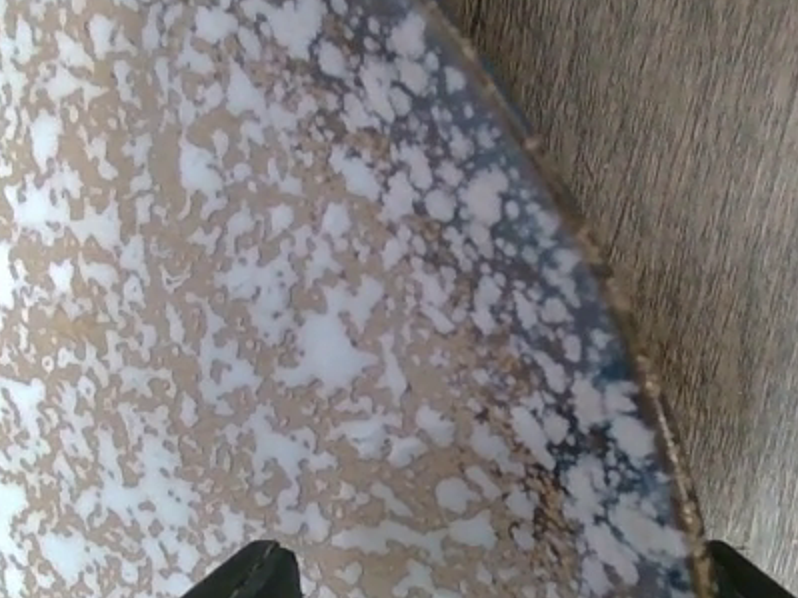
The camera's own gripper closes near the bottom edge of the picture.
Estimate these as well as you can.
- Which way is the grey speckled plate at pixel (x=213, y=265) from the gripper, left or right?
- Left!
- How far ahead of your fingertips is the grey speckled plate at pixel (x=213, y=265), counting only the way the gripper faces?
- Looks like 3.9 cm.
